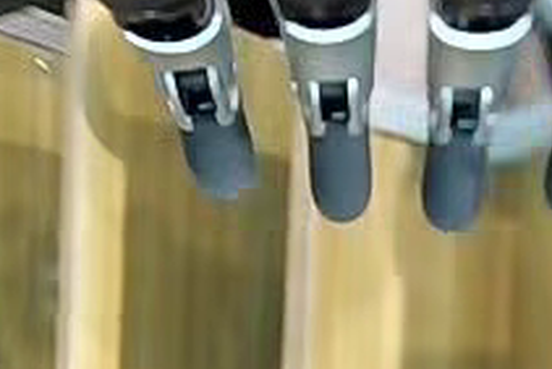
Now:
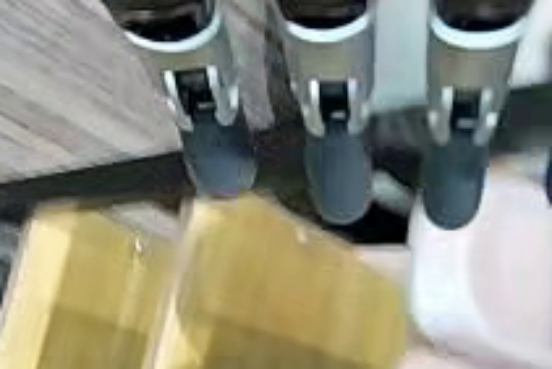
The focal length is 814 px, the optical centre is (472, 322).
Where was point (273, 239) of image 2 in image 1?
hidden
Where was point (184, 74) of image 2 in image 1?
on the gripper
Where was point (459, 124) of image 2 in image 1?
on the gripper
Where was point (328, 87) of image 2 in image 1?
on the gripper
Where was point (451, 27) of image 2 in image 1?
on the gripper
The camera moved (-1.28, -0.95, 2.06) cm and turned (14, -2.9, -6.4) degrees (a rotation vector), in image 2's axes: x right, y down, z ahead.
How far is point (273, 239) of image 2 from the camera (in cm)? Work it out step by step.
Same point in image 1: hidden, so can't triangulate
Depth ~ 47.0 cm
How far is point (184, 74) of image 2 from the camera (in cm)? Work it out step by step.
Same point in image 1: it moves with the camera, so can't triangulate
Depth ~ 12.9 cm
